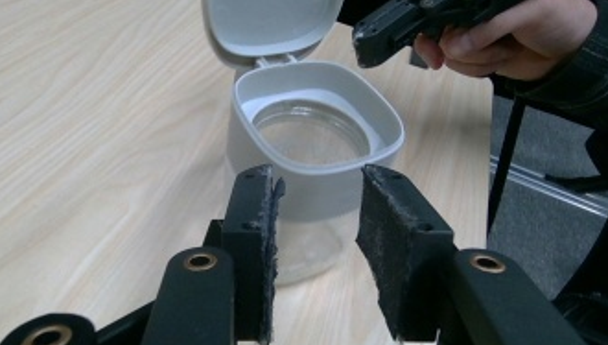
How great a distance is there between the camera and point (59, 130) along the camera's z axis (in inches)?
11.24

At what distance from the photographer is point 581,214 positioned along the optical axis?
1.323 meters

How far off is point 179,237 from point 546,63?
0.288 meters

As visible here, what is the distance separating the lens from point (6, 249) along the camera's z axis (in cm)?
21.8

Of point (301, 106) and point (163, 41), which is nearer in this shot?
point (301, 106)

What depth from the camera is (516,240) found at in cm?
119.0

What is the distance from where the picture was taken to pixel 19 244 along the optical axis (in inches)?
8.72

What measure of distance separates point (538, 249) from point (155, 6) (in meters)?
1.203

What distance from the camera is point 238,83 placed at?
7.46 inches

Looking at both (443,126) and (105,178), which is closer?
(105,178)

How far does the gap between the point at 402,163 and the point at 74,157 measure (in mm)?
249

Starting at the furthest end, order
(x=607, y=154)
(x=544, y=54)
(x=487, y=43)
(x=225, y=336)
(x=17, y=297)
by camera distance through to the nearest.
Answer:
1. (x=607, y=154)
2. (x=544, y=54)
3. (x=487, y=43)
4. (x=17, y=297)
5. (x=225, y=336)

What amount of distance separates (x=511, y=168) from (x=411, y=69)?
44.72 inches

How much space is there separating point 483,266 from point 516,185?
1446 millimetres

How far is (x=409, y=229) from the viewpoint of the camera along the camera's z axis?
0.250ft

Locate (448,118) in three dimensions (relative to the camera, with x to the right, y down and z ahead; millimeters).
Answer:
(137, -51, 389)

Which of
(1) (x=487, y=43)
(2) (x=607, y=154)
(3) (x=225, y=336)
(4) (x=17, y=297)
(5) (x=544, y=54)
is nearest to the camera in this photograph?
(3) (x=225, y=336)

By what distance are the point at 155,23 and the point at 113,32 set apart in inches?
1.77

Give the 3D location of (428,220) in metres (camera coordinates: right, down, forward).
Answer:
(0.024, 0.009, 0.079)

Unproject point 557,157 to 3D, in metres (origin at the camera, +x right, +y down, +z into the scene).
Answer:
(0.926, -0.054, 1.505)

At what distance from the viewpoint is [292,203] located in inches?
6.98

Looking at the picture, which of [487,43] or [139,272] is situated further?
[487,43]

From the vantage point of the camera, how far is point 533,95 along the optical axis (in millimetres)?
324
